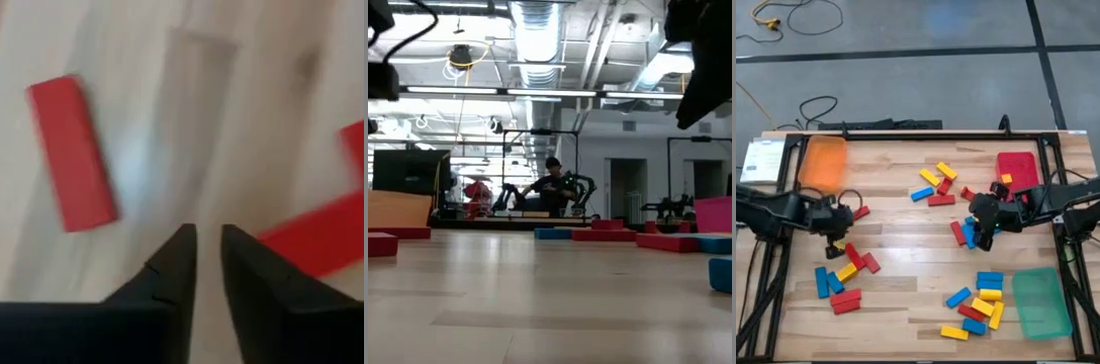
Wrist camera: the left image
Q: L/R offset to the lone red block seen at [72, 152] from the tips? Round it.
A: 6 cm left.
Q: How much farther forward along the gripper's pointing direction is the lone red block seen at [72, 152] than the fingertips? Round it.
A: 5 cm.
